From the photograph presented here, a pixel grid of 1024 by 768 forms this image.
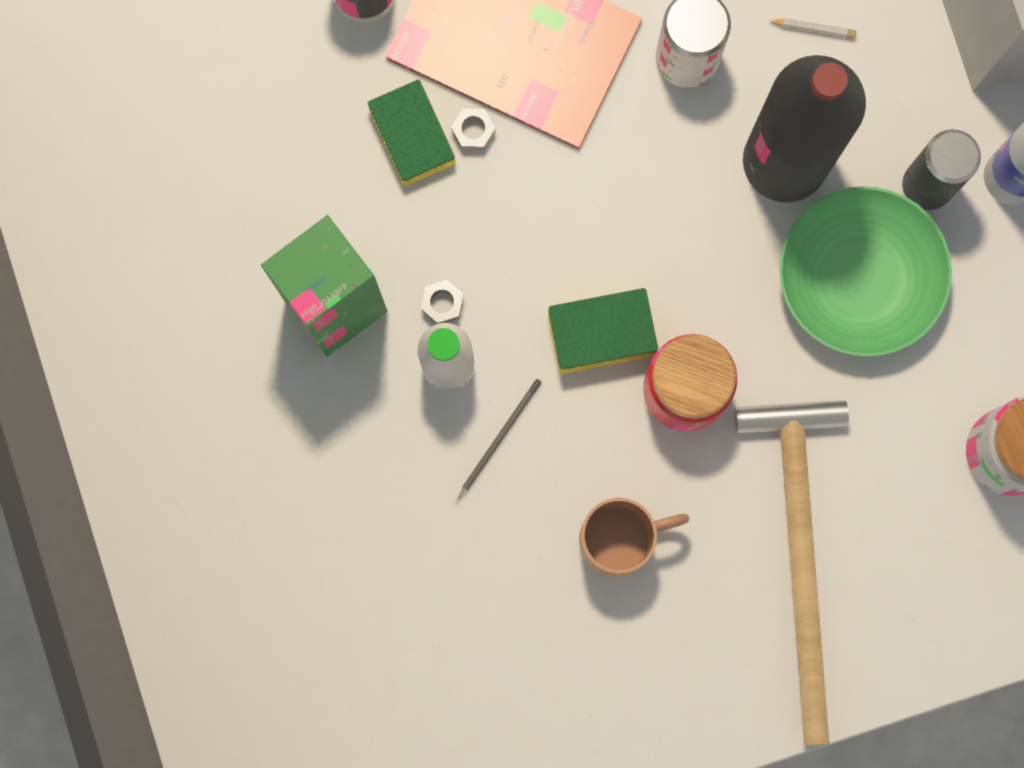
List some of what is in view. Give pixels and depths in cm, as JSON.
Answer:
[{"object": "can", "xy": [692, 41], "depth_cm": 207.6}, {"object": "bowl", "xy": [865, 271], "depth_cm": 216.8}]

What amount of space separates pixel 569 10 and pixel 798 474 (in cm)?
52.5

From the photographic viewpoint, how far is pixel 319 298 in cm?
195.5

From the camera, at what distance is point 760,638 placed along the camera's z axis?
212.7 cm

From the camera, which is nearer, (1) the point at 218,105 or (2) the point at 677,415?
(2) the point at 677,415

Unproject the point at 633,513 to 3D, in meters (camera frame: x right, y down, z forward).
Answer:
(0.121, 0.129, 2.138)

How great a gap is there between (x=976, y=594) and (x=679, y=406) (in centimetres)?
36.4

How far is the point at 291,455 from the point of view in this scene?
2150mm

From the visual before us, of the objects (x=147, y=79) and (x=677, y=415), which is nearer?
(x=677, y=415)

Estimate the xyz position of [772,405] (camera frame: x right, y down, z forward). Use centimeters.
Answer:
(25.8, 2.1, 213.6)

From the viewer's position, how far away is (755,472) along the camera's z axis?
214.7 cm

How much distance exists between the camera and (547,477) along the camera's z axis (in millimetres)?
2147

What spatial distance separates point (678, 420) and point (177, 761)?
0.59 m

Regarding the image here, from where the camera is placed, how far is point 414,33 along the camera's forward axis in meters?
2.19

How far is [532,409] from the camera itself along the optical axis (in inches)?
84.86

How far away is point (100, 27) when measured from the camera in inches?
86.80

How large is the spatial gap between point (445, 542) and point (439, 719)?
0.17 metres
